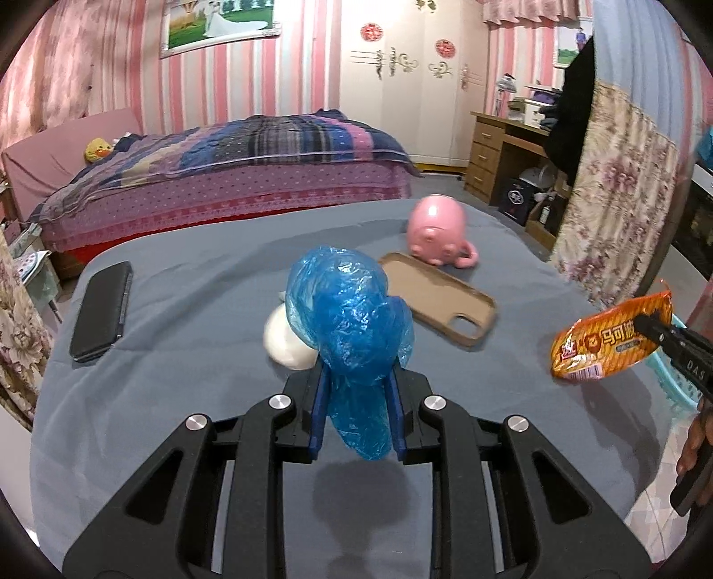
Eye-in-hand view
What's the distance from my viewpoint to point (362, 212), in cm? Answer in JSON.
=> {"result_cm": 41.5}
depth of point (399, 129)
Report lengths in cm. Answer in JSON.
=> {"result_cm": 231.2}
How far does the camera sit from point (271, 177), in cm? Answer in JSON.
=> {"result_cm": 103.2}
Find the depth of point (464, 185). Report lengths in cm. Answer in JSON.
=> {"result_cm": 227.1}
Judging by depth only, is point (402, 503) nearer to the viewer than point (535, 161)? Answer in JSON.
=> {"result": true}
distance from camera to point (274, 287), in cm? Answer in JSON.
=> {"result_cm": 28.8}
